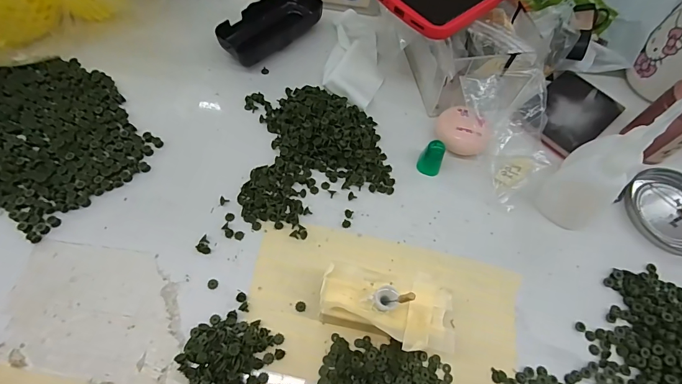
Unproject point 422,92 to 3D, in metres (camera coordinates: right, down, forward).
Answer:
(0.080, -0.097, 0.366)

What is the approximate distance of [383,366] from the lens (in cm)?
24.6

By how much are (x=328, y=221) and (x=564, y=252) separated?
0.635 feet

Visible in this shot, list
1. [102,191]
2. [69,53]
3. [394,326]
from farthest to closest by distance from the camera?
1. [69,53]
2. [102,191]
3. [394,326]

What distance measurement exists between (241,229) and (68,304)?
126 millimetres

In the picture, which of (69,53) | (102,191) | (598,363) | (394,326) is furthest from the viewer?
(69,53)

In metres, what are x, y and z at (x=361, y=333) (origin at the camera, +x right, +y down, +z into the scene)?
(0.014, 0.100, 0.260)

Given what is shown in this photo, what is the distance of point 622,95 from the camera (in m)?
0.382

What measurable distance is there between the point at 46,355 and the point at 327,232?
0.668 feet

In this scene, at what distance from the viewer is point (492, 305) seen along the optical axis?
27.2cm

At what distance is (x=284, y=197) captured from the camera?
303 mm

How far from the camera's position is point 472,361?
25.6 centimetres

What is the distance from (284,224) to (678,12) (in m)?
0.401

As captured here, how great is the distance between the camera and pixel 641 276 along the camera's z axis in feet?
0.940

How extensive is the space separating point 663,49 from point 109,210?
20.04 inches

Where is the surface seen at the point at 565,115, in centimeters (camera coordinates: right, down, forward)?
(21.7, -7.3, 35.7)

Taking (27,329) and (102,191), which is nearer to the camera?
(27,329)

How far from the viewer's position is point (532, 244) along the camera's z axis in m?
0.298

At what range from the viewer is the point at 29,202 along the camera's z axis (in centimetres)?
28.9

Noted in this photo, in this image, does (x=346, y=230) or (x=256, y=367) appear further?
(x=346, y=230)

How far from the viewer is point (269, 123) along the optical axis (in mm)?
336

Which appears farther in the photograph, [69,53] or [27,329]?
[69,53]

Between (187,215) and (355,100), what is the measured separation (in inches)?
6.97
